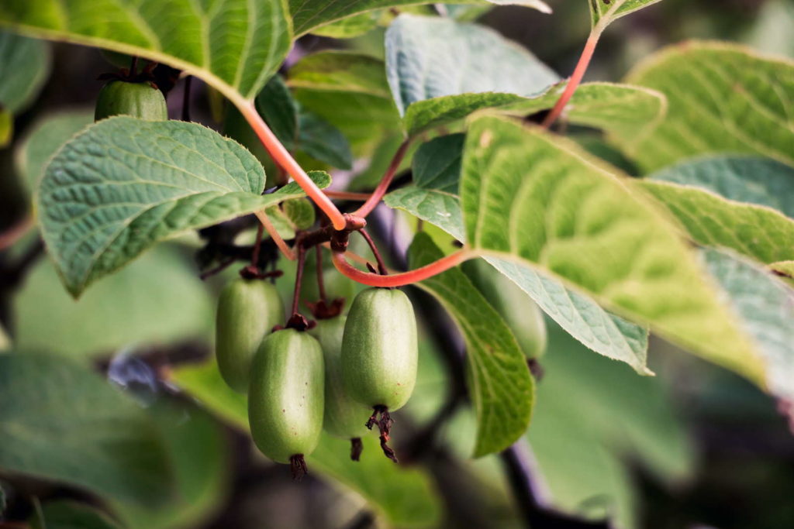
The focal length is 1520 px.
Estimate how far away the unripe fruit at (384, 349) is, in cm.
30.1
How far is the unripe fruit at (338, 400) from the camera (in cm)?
31.7
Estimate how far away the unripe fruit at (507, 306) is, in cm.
34.2
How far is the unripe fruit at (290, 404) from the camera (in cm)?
30.3
